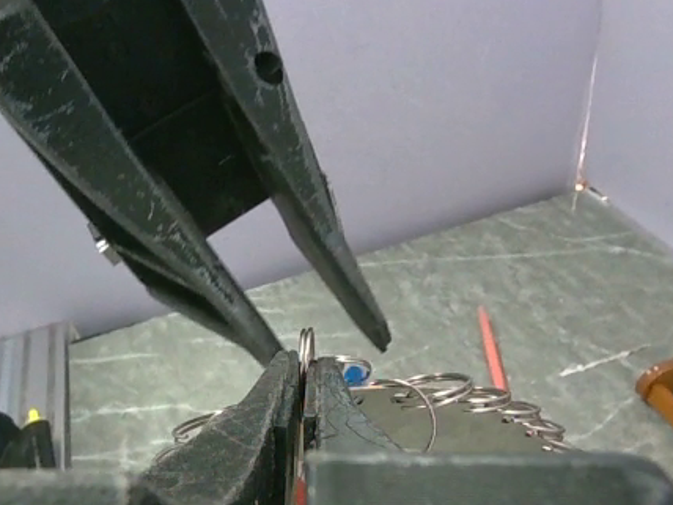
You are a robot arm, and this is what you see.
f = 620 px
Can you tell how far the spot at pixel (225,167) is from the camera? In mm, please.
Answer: About 202 millimeters.
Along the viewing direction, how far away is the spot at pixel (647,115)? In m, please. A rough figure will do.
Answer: About 0.75 meters.
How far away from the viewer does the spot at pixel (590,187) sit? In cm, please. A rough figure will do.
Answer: About 89 centimeters.
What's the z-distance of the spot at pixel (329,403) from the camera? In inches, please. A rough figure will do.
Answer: About 4 inches.
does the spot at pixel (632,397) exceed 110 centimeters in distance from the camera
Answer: No.
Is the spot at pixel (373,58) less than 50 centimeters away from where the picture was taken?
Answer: No.
